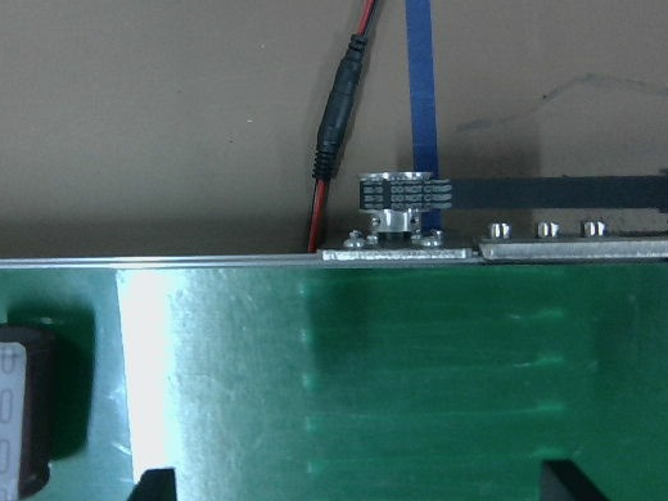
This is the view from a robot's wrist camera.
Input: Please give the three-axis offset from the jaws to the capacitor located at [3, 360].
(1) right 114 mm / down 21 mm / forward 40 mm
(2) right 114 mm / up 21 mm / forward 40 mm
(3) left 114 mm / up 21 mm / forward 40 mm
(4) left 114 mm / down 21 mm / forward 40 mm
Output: 3
